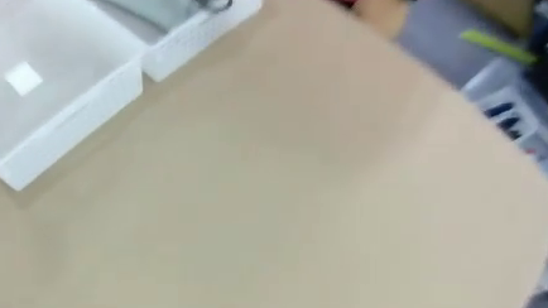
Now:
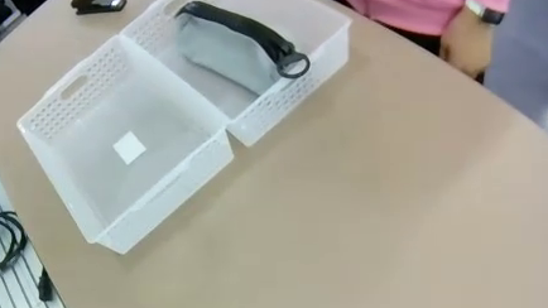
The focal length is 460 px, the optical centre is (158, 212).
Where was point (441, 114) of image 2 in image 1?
[354, 64]
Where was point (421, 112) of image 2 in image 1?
[335, 61]
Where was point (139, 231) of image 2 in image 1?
[39, 163]
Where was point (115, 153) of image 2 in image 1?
[7, 84]
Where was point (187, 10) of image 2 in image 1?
out of view
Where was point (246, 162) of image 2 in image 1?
[155, 96]
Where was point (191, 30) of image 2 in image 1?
out of view
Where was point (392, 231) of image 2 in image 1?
[311, 169]
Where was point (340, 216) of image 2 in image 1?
[257, 152]
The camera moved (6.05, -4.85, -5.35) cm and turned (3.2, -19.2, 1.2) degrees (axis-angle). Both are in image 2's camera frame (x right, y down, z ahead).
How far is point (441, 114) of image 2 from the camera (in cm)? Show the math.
In image 1: (354, 64)
Lens distortion: too large to triangulate
Depth by eye ≈ 48.0 cm
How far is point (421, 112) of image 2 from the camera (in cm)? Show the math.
In image 1: (335, 61)
Lens distortion: too large to triangulate
Depth by eye ≈ 49.2 cm
